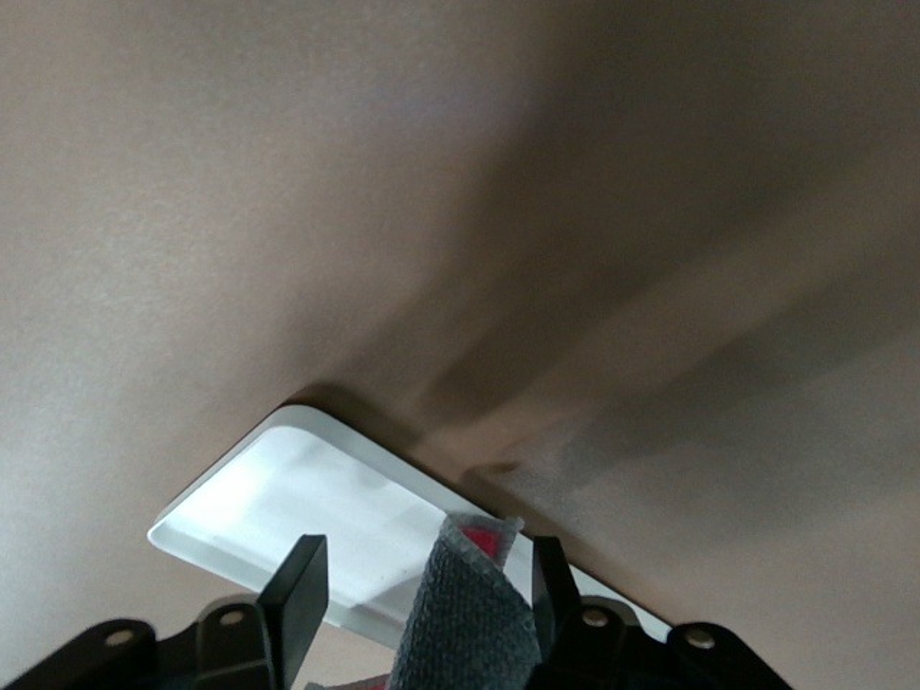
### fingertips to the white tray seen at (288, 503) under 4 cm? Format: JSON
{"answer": false}

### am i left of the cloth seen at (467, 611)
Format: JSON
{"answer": true}

